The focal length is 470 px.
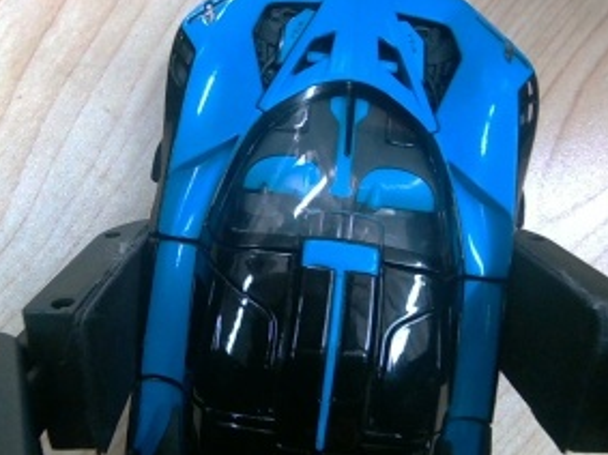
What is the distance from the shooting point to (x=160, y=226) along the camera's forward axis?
7.4 centimetres

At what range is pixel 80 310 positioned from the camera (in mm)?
60

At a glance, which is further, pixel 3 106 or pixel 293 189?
pixel 3 106

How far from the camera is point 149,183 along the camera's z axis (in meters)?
0.105

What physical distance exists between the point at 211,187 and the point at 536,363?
0.059 m

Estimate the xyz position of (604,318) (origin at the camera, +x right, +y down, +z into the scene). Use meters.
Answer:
(0.040, 0.012, 0.064)

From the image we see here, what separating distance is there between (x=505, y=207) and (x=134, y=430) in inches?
2.71

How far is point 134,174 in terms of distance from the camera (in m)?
0.105

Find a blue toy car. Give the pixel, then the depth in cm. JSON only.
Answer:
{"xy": [334, 226], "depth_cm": 7.2}

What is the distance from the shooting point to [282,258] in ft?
0.232

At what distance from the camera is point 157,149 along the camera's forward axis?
4.10 inches

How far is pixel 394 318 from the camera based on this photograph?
71mm

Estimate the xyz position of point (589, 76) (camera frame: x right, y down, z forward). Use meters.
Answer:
(0.066, -0.035, 0.113)

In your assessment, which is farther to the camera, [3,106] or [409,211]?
[3,106]

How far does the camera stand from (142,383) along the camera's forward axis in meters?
0.072

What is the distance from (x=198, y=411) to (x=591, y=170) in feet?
0.331

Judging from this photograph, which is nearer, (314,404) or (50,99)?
(314,404)
